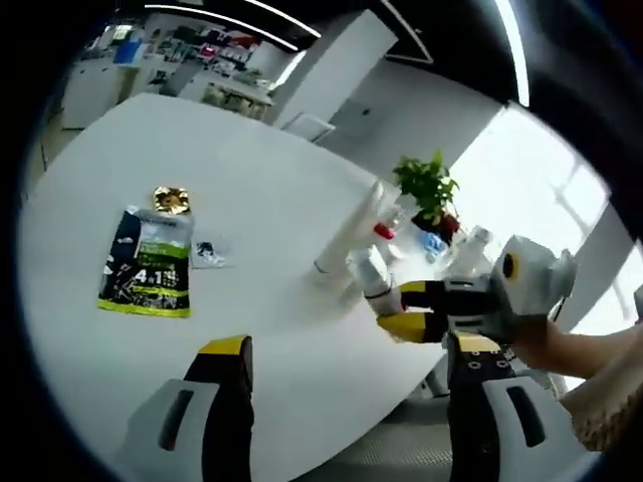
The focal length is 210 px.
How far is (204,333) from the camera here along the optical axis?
0.559 feet

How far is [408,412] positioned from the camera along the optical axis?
0.23 metres

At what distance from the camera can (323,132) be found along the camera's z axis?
1313mm

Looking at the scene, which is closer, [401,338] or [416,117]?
[401,338]

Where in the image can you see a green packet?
(149, 274)

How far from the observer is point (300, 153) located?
0.83m

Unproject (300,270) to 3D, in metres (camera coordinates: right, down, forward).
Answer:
(-0.068, 0.038, 0.336)

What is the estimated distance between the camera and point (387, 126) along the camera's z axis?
2.60m

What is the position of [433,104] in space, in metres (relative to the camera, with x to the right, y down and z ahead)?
(1.189, -1.875, 2.170)

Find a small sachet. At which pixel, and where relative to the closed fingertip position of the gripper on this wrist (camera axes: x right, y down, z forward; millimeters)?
(208, 250), offset (-178, -45, 120)

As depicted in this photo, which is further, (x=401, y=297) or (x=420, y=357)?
(x=420, y=357)

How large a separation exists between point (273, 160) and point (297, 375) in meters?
0.59

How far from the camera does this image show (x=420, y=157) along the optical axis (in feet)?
7.73

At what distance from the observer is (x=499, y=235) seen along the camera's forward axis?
181.5cm

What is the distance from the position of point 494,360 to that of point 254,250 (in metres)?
0.31

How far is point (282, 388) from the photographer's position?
181mm

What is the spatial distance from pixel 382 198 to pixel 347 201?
465mm

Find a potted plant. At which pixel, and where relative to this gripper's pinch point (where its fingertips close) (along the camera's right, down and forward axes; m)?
(422, 186), offset (0.378, -0.338, 0.812)

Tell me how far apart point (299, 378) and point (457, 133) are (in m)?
2.77

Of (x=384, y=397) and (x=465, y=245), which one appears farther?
(x=465, y=245)
